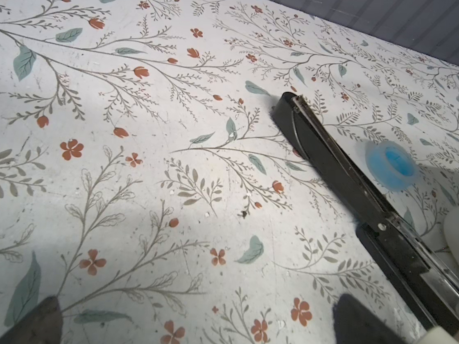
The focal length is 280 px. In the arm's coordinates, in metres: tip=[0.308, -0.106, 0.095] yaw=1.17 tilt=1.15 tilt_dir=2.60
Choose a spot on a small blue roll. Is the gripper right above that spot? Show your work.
Small blue roll: pixel (392, 166)
Going straight down, the gripper lands at: (150, 341)
Gap right in the image: about 0.236 m
Gap up in the image: about 0.147 m
Image right, in the arm's axes = (cos(yaw), sin(yaw)) = (cos(1.17), sin(1.17)) = (0.390, 0.921)
Image up, in the arm's axes = (-sin(yaw), cos(yaw)) = (-0.921, 0.390)
Move = gap right * image right + gap up * image up = 0.236 * (0.390, 0.921) + 0.147 * (-0.921, 0.390) = (-0.043, 0.275) m
Goal = tip + move = (0.308, -0.106) + (-0.043, 0.275) = (0.265, 0.169) m
Distance to move = sqrt((-0.043)^2 + 0.275^2) = 0.278 m
Lined up (within 0.02 m)? 0.278 >= 0.02, so no
